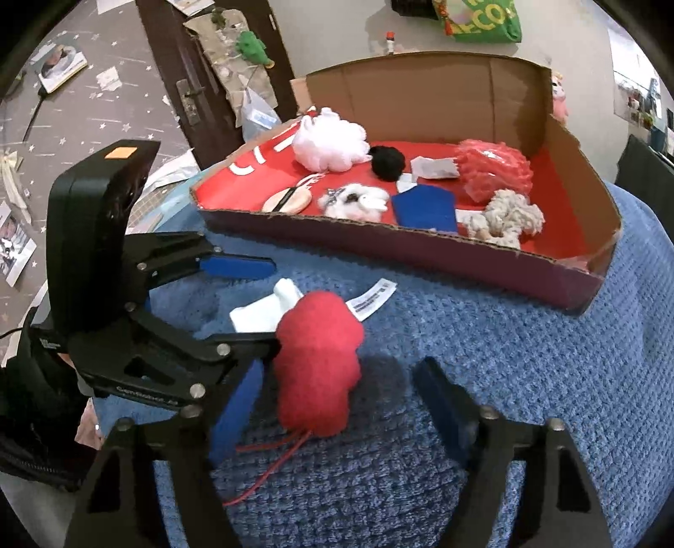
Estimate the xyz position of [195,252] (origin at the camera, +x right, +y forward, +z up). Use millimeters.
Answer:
(-102, 164, 29)

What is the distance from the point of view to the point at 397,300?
0.494 ft

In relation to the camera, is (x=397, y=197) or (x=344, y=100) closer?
(x=397, y=197)

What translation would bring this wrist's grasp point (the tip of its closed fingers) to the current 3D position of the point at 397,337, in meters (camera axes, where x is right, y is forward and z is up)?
(0.031, 0.007, 0.013)

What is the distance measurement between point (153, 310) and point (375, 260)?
0.707ft

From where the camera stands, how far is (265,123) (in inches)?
40.51

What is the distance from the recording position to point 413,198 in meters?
0.196

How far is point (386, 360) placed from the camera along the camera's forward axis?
0.128m

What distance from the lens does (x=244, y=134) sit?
3.533 feet

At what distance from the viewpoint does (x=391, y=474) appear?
0.090 m

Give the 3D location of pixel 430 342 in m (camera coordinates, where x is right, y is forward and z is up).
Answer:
(0.049, 0.129, -0.027)

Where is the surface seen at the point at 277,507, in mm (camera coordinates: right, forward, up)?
(-28, 88, -101)

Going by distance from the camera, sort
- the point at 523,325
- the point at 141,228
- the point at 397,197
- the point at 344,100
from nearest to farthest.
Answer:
the point at 523,325, the point at 397,197, the point at 344,100, the point at 141,228

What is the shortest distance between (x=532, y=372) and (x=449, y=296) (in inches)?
2.66

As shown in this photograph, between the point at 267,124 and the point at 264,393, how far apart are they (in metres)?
1.294

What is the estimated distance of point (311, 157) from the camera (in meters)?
0.268

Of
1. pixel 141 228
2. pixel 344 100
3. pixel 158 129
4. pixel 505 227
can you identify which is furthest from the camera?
pixel 158 129

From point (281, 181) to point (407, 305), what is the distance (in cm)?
23.7

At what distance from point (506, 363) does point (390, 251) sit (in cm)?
9.2

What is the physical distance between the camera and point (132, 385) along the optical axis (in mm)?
82

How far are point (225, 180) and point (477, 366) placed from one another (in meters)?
0.306

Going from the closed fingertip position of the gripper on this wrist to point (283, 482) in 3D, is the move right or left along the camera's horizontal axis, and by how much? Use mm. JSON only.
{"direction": "left", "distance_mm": 27}

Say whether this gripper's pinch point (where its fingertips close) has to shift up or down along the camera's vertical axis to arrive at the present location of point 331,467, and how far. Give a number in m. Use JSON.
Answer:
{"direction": "down", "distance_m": 0.043}

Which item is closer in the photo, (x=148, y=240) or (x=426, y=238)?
(x=426, y=238)

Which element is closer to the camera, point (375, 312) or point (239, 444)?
point (239, 444)

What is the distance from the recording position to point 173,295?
8.46 inches

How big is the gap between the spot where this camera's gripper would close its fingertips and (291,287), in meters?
0.054
